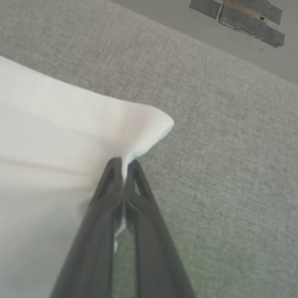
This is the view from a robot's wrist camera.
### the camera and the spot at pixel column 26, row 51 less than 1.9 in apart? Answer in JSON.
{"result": false}

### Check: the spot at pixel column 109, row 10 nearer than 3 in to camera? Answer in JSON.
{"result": false}

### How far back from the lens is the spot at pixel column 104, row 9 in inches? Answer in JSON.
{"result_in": 5.2}

